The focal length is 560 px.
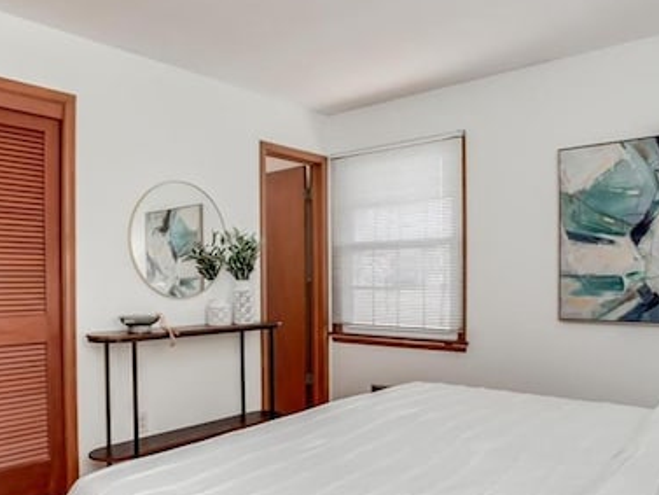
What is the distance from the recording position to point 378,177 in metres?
4.21

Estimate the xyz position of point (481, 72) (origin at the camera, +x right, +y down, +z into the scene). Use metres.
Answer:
(0.95, -1.10, 3.64)

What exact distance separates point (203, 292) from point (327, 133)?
68.4 inches

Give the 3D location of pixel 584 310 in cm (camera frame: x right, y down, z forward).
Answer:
(144, 36, 329)

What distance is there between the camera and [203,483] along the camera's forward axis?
4.57 feet

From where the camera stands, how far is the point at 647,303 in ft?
10.2

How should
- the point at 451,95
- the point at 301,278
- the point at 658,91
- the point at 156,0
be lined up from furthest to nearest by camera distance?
1. the point at 301,278
2. the point at 451,95
3. the point at 658,91
4. the point at 156,0

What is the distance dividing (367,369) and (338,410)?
2.05 meters

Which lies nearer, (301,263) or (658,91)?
(658,91)

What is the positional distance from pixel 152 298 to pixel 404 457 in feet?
6.82

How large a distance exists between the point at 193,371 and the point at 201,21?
205 cm

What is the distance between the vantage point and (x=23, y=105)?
2749 mm

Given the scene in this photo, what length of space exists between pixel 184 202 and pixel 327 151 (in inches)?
57.5

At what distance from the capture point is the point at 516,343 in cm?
354

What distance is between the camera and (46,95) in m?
2.81

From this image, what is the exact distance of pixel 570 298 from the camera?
3334 mm

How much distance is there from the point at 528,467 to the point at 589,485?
17cm

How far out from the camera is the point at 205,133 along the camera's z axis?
3.62 metres

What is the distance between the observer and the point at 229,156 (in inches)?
149

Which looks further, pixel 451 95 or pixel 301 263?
pixel 301 263

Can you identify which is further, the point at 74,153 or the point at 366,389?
the point at 366,389

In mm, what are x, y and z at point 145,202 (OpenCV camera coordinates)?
(-1090, -267, 3229)

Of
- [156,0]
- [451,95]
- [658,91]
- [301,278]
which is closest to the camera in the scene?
[156,0]
